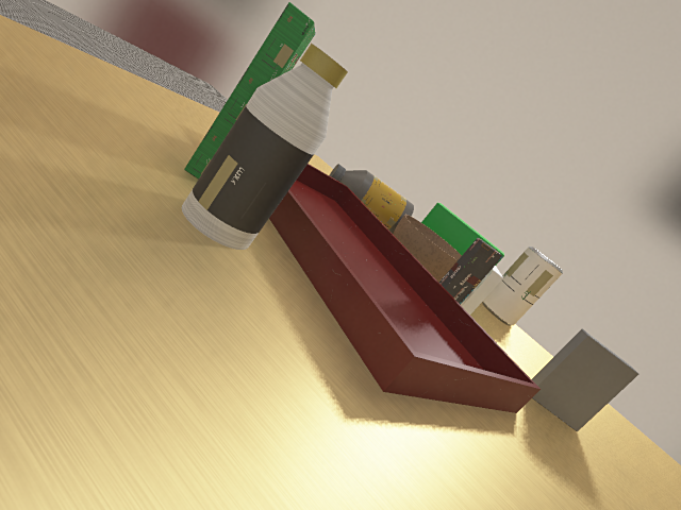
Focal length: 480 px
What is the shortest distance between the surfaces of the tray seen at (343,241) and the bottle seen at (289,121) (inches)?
1.9
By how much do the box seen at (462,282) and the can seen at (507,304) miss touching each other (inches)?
9.3
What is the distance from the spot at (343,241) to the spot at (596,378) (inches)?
11.8
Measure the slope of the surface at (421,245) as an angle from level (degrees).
85
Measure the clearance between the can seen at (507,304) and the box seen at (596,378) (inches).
9.8
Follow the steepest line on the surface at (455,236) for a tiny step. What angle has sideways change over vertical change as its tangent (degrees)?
0
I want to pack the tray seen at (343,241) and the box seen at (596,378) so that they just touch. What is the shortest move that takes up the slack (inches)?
3.1
